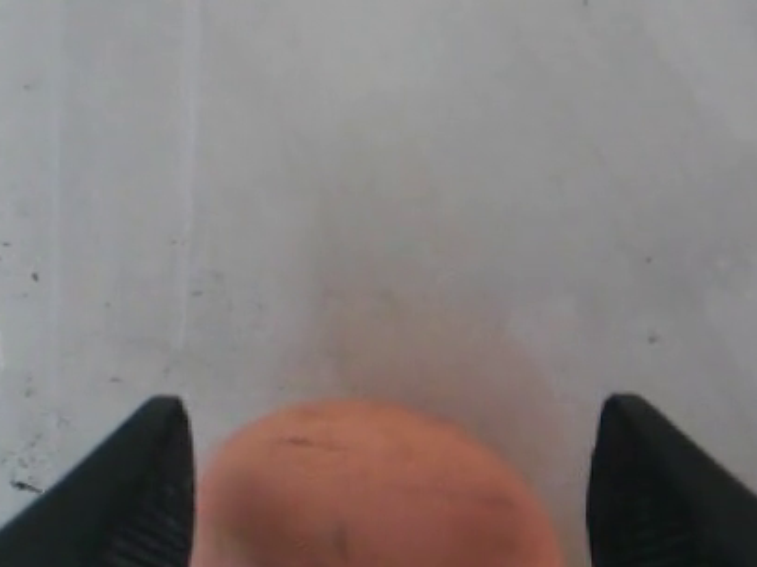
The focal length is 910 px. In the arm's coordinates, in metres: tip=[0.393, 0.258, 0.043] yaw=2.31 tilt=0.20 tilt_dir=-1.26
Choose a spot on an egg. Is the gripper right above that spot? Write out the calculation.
Egg: at (372, 545)
Spot straight below the gripper: (406, 419)
Gap right in the picture ~ -0.003 m
Gap up in the picture ~ -0.012 m
Picture right, in the arm's axes = (cos(yaw), sin(yaw)) = (cos(2.31), sin(2.31)) = (-0.674, 0.739)
Picture up, in the arm's axes = (-sin(yaw), cos(yaw)) = (-0.739, -0.674)
Move = gap right * picture right + gap up * picture up = -0.003 * (-0.674, 0.739) + (-0.012) * (-0.739, -0.674) = (0.011, 0.006) m
Target = tip + move = (0.393, 0.258) + (0.011, 0.006) = (0.404, 0.264) m
Length of the move = sqrt(0.011**2 + 0.006**2) = 0.013 m
Lined up (within 0.02 m)? 0.013 < 0.02, so yes
